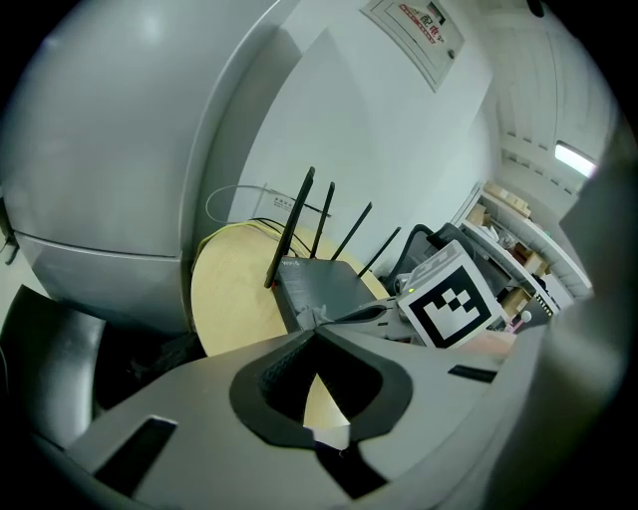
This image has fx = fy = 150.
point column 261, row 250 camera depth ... 364 mm
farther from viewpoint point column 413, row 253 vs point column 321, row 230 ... point column 413, row 253
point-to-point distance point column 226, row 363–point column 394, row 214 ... 921 mm
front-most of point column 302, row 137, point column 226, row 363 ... point column 226, row 363
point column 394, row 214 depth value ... 793 mm
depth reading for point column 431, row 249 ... 812 mm
